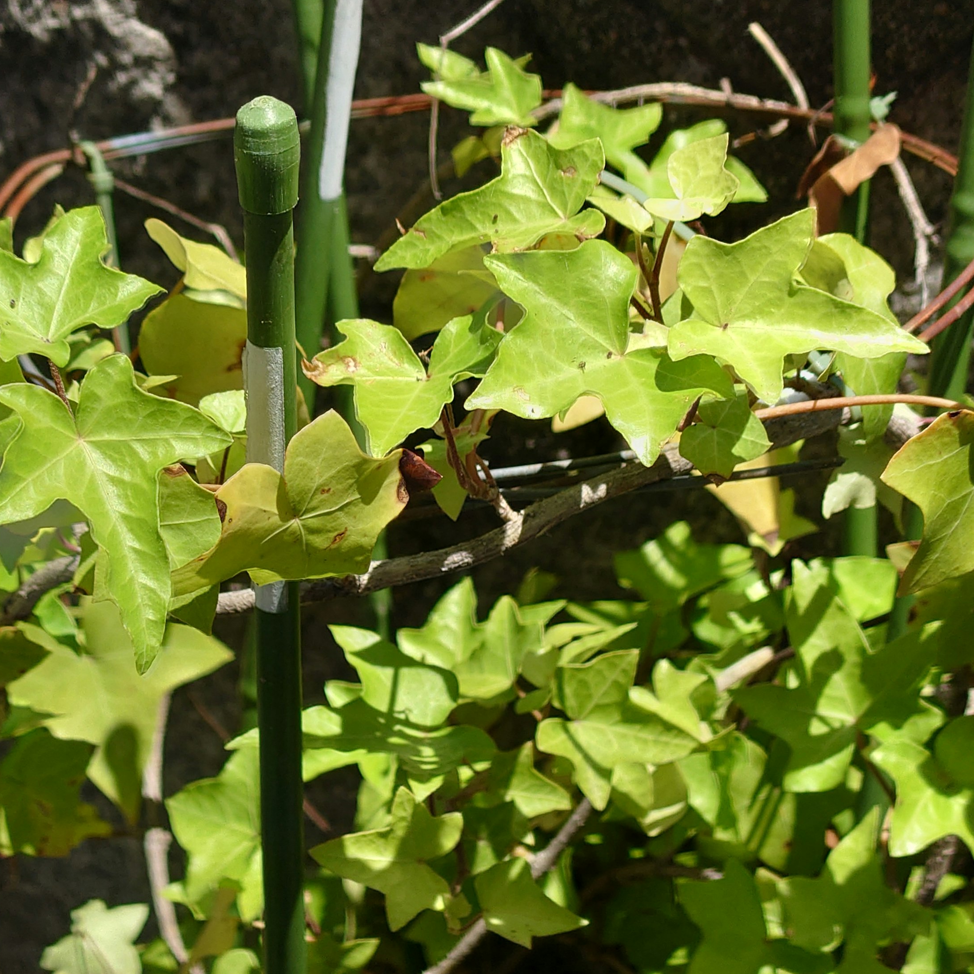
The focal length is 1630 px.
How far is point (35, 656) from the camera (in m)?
0.456
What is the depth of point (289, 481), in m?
0.349
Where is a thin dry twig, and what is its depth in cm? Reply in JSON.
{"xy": [488, 540], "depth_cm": 38.4}
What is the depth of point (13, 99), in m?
0.568
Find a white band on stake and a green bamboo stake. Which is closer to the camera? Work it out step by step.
White band on stake: at (341, 76), depth: about 42.4 cm
Green bamboo stake: at (108, 216), depth: about 55.2 cm
Comparison: 42.4 < 55.2
Answer: white band on stake
